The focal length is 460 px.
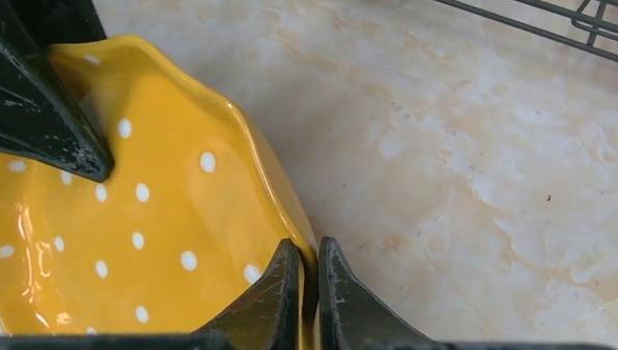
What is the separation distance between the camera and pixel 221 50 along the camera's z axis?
0.285 meters

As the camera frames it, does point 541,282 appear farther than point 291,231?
Yes

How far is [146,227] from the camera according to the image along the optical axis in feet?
0.637

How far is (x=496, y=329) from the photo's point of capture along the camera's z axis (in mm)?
225

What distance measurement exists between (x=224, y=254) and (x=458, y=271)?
0.421 feet

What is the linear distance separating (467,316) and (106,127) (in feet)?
0.640

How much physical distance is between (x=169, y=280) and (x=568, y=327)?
0.194 m

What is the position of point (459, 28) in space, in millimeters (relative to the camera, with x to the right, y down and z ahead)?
(91, -88, 272)

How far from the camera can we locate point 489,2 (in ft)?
0.901

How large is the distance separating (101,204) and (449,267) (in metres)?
0.174

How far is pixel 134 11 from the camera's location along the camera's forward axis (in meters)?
0.299

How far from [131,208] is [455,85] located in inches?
7.33

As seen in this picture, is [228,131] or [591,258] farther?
[591,258]

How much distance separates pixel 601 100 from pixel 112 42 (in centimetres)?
25.3

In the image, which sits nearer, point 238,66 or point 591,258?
point 591,258

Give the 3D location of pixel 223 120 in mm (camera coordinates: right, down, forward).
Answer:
(-31, -20, 167)

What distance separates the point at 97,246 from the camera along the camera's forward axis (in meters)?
0.211

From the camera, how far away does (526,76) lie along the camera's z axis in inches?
10.22

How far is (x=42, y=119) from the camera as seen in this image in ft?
0.573

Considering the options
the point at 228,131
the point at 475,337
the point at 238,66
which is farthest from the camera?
the point at 238,66

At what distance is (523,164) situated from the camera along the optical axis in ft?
0.808

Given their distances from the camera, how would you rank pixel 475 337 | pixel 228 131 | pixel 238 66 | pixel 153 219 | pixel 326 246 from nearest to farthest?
pixel 326 246
pixel 228 131
pixel 153 219
pixel 475 337
pixel 238 66

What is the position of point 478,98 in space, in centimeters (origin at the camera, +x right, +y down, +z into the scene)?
(9.8, -4.4, 25.9)
